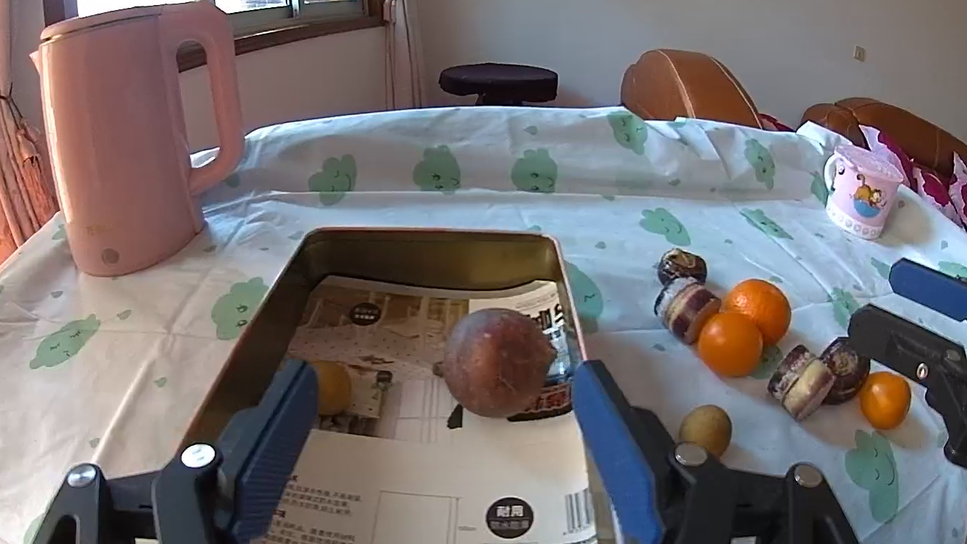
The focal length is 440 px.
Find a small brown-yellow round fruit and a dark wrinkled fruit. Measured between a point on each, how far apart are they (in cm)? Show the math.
Small brown-yellow round fruit: at (708, 425), depth ≈ 15.6 cm
Dark wrinkled fruit: at (498, 353), depth ≈ 17.3 cm
Difference across the image ≈ 10.0 cm
Depth difference = 17.3 - 15.6 = 1.7 cm
Total distance = √(difference across the image² + depth difference²) = √(10.0² + 1.7²) = 10.1 cm
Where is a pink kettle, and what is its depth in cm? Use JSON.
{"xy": [127, 182], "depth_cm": 28.0}
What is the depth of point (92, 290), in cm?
27.5
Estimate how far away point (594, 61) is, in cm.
223.4
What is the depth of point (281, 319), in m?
0.22
